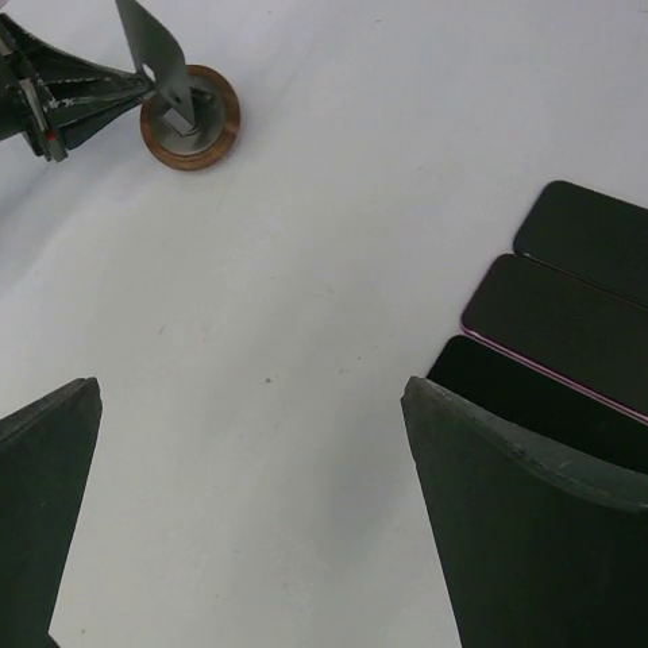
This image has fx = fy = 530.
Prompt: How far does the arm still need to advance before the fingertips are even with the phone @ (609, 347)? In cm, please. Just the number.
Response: 12.5

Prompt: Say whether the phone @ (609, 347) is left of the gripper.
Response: No

